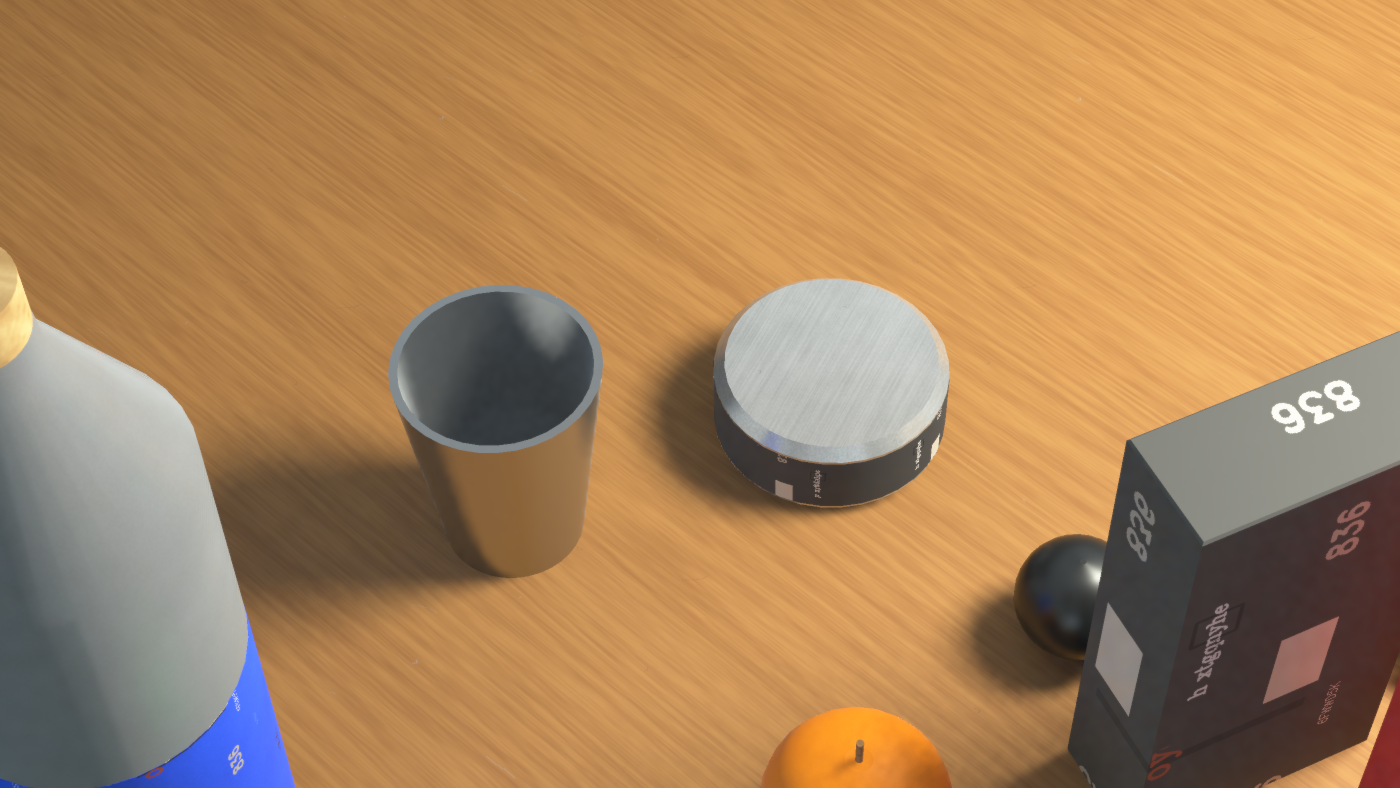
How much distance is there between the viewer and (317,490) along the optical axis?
0.940 m

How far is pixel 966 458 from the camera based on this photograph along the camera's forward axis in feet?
3.098

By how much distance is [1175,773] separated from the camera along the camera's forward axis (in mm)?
818

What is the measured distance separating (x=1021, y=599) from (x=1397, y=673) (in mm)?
133

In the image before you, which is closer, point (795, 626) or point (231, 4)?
point (795, 626)

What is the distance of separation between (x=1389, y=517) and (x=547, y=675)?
296mm

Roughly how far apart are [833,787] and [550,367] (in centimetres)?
19.0

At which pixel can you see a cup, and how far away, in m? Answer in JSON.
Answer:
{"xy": [496, 396], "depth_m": 0.916}

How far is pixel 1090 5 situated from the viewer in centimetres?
108.8

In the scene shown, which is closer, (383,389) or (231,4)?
(383,389)

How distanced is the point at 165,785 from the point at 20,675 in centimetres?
7.2

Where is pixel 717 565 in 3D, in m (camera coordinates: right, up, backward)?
(0.006, -0.061, -0.917)

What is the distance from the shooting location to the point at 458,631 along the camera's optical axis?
90.2 cm

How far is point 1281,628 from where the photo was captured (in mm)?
772

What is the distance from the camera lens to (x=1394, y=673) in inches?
34.87

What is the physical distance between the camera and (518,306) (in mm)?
885

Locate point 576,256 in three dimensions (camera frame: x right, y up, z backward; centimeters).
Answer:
(-4.8, 5.4, -100.7)
